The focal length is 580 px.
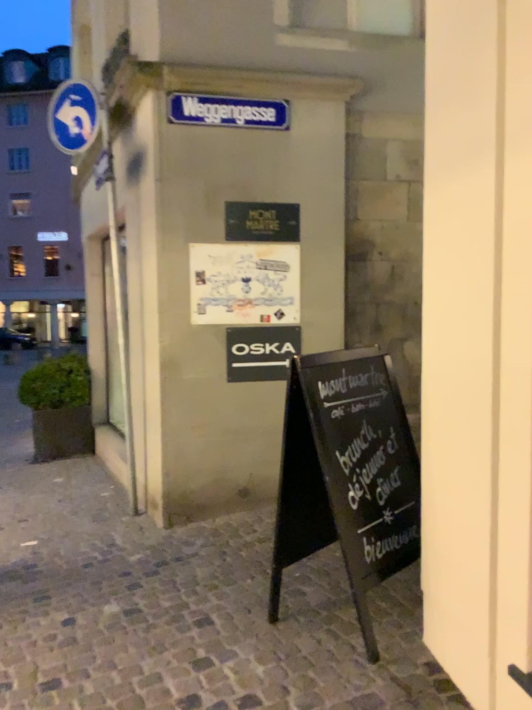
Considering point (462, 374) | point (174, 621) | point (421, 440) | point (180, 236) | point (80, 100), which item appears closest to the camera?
point (462, 374)

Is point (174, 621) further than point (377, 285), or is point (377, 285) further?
point (377, 285)

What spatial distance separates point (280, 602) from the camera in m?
2.75

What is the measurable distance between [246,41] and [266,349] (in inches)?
86.6

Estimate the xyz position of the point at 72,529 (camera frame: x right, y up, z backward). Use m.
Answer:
(-1.38, -1.31, -4.19)

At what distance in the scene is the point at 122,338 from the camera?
4867 mm

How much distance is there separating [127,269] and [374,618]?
2.96m

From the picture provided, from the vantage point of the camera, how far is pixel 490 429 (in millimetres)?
1853

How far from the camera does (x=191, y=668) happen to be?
7.66ft

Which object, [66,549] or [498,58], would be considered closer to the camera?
[498,58]

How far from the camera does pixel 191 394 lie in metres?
4.14

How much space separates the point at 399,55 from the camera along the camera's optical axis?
4.41 m

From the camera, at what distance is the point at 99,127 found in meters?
4.29

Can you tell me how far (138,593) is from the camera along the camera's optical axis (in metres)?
3.03

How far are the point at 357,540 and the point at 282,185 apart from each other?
8.76ft

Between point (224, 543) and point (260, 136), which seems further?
point (260, 136)

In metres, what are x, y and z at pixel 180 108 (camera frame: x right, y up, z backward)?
(-0.58, 1.64, -4.01)

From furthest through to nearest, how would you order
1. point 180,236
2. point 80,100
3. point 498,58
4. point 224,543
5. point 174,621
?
point 80,100 > point 180,236 > point 224,543 > point 174,621 > point 498,58

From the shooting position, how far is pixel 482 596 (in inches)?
76.7

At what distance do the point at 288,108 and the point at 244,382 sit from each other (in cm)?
198

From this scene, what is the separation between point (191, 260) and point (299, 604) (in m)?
2.35

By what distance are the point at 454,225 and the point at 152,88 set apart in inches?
110

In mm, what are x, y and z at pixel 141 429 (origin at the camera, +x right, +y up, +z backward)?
(-945, -632, -4461)
